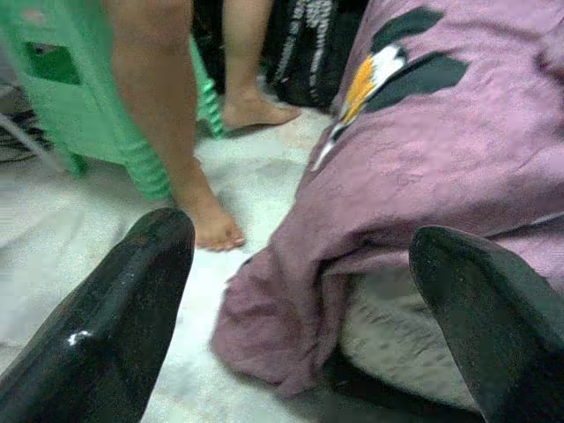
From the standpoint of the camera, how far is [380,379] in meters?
0.347

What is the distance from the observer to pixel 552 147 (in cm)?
18.2

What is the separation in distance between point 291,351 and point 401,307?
0.287m

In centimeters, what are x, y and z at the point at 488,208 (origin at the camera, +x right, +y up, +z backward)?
(11.2, 0.2, -19.1)

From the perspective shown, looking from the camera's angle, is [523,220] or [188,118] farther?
[188,118]

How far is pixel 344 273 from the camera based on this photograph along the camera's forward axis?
253 mm

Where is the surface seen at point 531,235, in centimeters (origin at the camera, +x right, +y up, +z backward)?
(14.0, -1.3, -19.8)

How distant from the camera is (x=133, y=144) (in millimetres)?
776

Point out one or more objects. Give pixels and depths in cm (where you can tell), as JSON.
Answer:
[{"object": "green plastic stool", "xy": [79, 98]}, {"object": "floor", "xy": [196, 339], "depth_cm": 63.1}]

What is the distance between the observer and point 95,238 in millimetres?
816

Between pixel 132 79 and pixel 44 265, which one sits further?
pixel 44 265

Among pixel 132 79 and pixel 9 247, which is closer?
pixel 132 79

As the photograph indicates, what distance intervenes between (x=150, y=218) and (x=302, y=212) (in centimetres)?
20.9

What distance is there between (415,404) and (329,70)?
2.938 feet

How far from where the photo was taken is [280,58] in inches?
41.39

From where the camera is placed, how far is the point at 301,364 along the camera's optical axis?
16.69 inches

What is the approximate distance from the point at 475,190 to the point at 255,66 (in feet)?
2.613

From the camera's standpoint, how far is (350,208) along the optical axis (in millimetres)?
230
